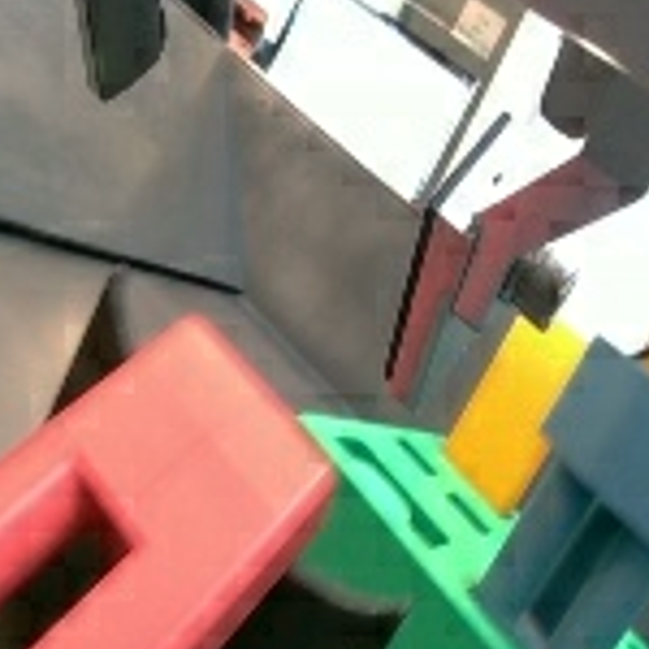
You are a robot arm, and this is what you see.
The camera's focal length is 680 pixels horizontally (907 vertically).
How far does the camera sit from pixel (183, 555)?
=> roughly 0.155 m
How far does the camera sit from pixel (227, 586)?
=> roughly 0.155 m
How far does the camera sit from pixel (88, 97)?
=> roughly 0.474 m
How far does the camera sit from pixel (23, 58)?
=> roughly 0.416 m
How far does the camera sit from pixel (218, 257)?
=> roughly 0.624 m
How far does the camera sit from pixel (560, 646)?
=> roughly 0.290 m
